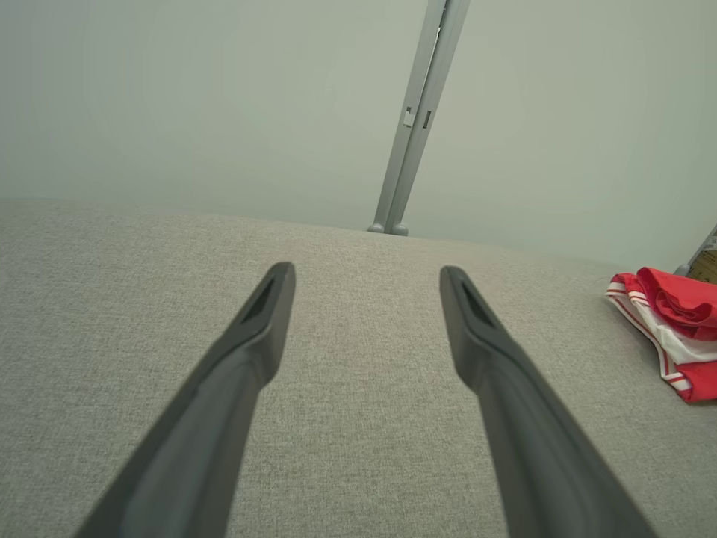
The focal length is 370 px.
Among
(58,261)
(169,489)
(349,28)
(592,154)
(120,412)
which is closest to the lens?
(169,489)

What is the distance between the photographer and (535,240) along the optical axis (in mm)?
866

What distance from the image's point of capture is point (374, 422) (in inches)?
9.49

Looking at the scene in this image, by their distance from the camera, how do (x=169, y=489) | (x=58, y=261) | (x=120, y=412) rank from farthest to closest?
(x=58, y=261)
(x=120, y=412)
(x=169, y=489)

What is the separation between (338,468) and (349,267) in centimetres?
21.0

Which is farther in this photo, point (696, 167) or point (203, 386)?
point (696, 167)

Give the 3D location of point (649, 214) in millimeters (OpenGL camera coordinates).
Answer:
(713, 134, -874)

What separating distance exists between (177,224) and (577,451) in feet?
1.356

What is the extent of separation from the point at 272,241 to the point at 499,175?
1.785ft

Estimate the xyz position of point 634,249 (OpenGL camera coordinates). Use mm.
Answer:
(717, 49, -932)

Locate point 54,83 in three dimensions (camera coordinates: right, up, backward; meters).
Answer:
(-0.455, 0.278, -0.515)

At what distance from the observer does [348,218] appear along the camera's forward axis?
0.741 metres

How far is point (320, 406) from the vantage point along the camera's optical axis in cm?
24.2

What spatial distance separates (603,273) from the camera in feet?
1.709

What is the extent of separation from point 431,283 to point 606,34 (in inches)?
23.91

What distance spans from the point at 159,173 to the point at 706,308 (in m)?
0.748

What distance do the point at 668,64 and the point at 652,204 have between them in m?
0.323

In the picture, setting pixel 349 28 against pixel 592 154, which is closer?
pixel 349 28

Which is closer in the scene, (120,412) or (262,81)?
(120,412)

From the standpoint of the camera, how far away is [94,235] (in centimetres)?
34.3

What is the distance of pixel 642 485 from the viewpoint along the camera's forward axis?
9.71 inches

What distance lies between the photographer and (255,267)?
35.1cm

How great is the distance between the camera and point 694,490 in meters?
0.252
